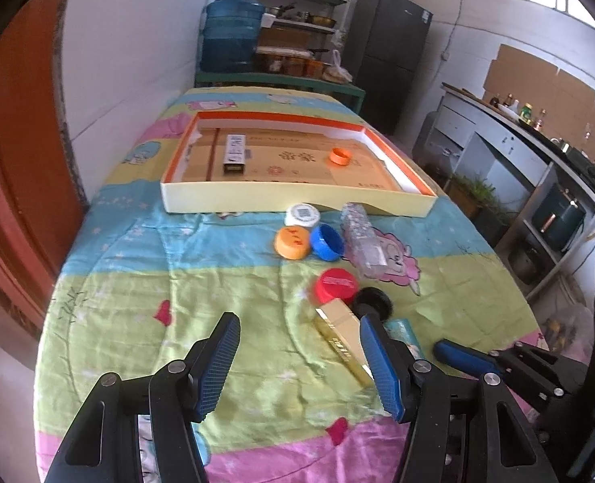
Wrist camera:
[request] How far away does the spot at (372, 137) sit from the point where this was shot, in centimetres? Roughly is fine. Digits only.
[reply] 40
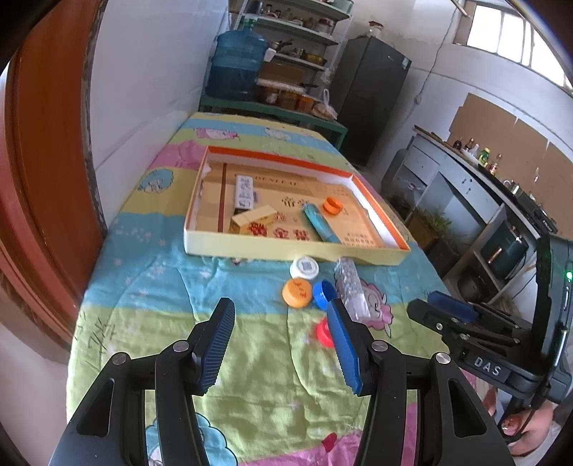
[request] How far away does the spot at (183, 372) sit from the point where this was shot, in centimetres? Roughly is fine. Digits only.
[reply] 6
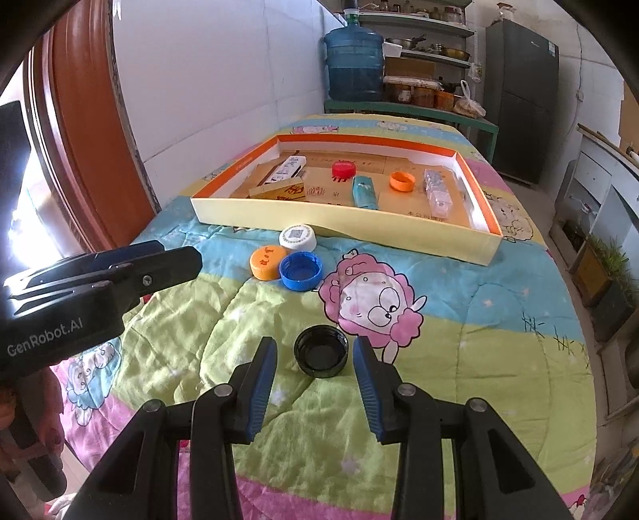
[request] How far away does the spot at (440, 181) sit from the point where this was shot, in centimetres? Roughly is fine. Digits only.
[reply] 24
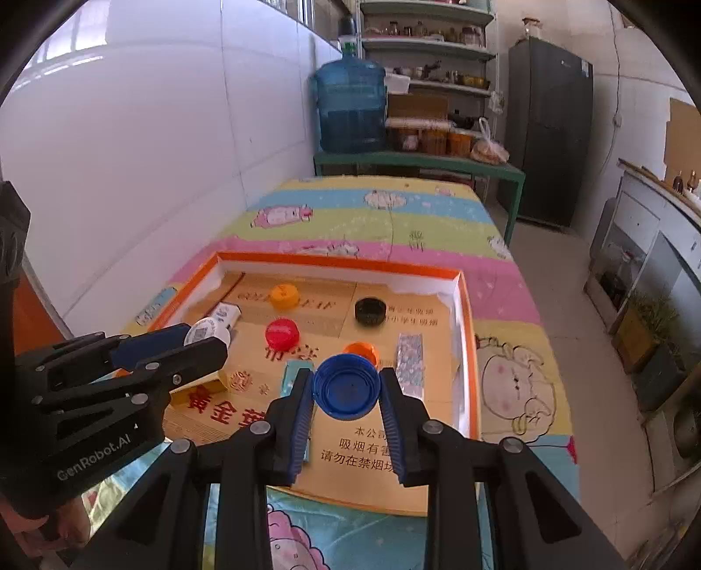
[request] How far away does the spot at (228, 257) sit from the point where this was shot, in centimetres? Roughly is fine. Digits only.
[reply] 32
